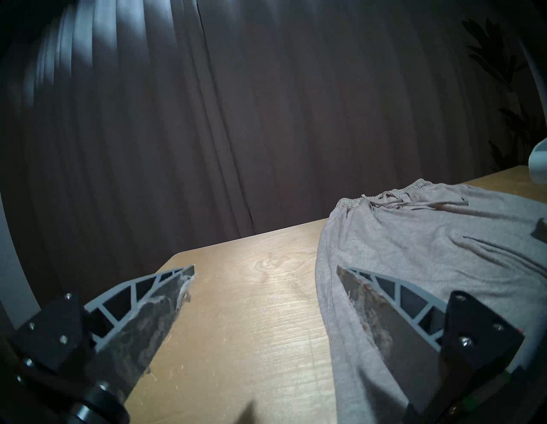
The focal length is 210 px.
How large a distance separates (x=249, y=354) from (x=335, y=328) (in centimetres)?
8.8

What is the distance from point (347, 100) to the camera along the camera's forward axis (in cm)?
105.3

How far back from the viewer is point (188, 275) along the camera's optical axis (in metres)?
0.099

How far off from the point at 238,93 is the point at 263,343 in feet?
3.830

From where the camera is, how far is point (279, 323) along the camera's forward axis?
0.225m

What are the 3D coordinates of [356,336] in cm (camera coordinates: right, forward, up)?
(7.7, 17.5, -11.4)

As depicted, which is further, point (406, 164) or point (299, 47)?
point (406, 164)

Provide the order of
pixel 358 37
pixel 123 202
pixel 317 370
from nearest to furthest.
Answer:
1. pixel 317 370
2. pixel 358 37
3. pixel 123 202

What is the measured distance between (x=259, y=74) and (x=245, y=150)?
16.14 inches

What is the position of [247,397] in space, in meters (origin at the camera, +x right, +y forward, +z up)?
(-0.020, 0.147, -0.152)

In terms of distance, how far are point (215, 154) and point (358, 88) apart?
84.8 centimetres

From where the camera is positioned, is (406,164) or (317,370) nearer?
(317,370)

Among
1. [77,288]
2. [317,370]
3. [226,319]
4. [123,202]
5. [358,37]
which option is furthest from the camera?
[77,288]

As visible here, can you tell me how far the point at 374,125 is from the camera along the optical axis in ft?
3.508

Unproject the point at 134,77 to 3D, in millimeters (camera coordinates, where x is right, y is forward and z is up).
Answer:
(-786, 1036, 769)

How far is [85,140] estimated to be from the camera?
43.65 inches

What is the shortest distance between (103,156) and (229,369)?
145.4 cm

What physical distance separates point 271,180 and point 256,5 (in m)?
1.004

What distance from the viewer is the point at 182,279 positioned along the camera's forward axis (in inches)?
3.71

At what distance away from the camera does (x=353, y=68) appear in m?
1.011

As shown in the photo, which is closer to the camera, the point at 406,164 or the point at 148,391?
the point at 148,391

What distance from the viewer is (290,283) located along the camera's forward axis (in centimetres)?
30.1

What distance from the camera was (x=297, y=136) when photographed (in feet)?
3.636
